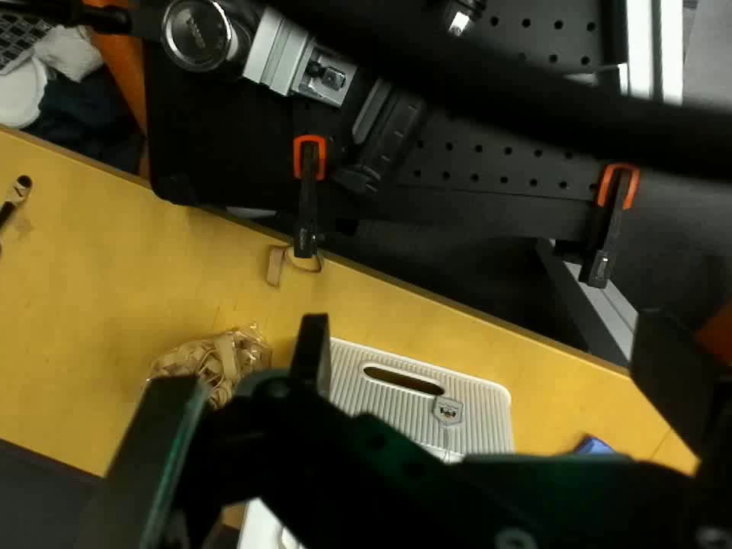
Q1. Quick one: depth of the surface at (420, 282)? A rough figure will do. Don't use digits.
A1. one hundred forty-four centimetres

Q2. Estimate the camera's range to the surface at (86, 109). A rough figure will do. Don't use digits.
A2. one hundred seven centimetres

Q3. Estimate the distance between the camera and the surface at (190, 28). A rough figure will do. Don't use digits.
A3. forty-nine centimetres

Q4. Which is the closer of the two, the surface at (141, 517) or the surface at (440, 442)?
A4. the surface at (141, 517)

